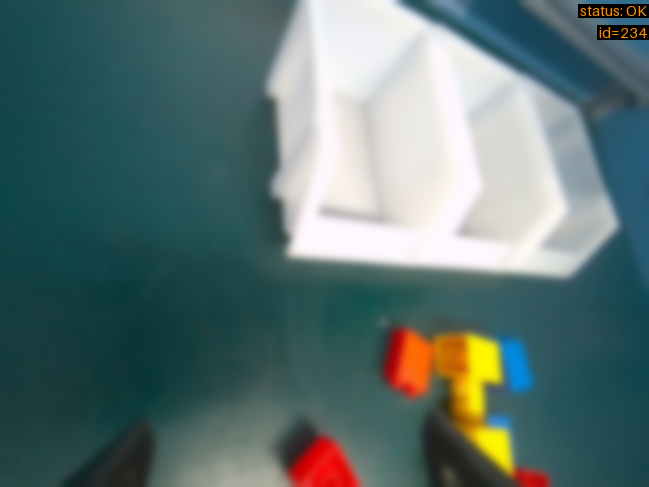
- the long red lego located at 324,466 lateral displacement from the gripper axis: right: 1.0in
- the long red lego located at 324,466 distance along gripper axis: 1.4in
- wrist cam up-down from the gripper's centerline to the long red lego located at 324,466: down: 3.7in
